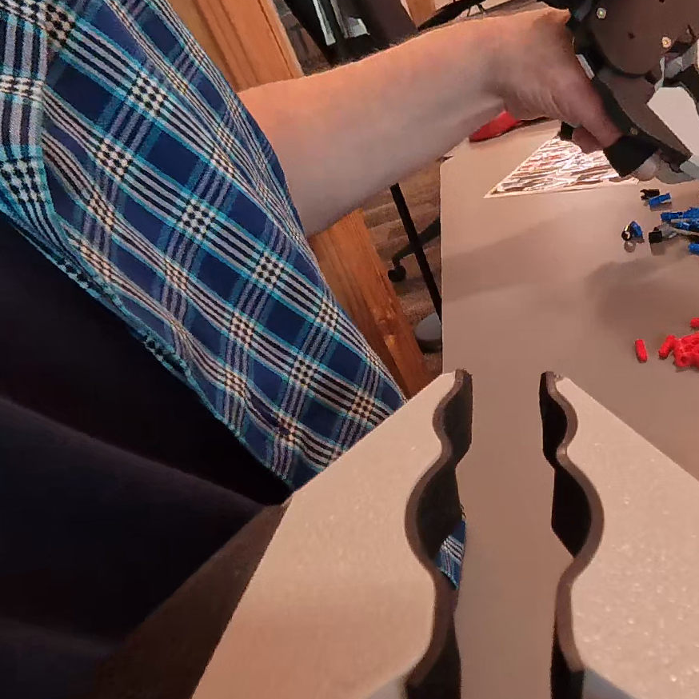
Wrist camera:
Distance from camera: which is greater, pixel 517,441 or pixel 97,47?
Pixel 517,441
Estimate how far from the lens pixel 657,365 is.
29.6 cm
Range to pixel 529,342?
36.6 cm
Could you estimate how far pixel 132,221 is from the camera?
23.9 cm
